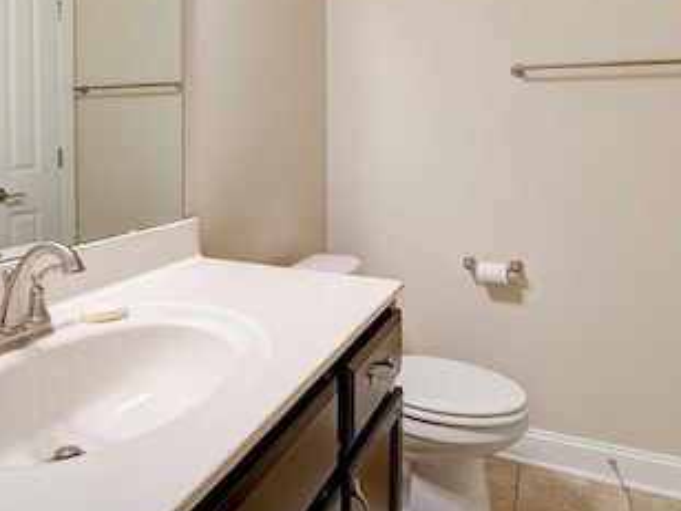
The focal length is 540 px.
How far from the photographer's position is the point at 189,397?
92 cm

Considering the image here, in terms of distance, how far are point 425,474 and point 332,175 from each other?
41.6 inches

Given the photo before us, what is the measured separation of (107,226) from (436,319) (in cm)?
133

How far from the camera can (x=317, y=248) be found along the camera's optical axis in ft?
7.01

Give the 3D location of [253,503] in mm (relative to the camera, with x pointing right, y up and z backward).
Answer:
(-101, -259, -657)

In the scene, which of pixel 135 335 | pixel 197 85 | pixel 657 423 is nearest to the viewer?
pixel 135 335

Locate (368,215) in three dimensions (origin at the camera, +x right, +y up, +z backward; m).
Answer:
(0.10, 0.18, -2.14)

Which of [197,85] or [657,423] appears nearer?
[197,85]

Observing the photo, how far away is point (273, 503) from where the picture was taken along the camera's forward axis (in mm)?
712

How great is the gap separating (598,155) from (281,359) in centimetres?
144

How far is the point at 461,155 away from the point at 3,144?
4.88ft

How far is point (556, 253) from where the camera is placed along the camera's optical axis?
193 centimetres

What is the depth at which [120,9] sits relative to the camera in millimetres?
1079

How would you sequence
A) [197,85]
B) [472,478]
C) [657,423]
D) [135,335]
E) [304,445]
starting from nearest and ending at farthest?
1. [304,445]
2. [135,335]
3. [197,85]
4. [472,478]
5. [657,423]

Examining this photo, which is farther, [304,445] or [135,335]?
[135,335]

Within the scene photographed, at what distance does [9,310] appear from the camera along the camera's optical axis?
88 centimetres

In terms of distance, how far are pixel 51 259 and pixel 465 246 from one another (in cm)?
144

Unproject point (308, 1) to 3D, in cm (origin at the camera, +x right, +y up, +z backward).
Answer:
(-12, 95, -186)

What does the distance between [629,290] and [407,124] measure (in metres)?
0.90

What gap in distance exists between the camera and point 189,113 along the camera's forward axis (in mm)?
1315

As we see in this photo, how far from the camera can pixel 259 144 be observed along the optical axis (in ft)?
5.39

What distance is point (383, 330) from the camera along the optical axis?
1085 mm

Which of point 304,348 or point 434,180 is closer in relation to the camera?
point 304,348
